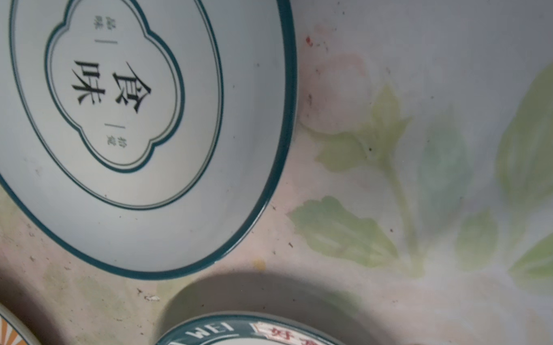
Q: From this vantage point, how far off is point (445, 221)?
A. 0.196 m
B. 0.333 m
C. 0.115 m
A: C
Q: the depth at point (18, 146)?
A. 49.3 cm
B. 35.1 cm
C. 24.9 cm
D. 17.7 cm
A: D
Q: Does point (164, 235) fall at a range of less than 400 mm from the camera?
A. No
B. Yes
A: B
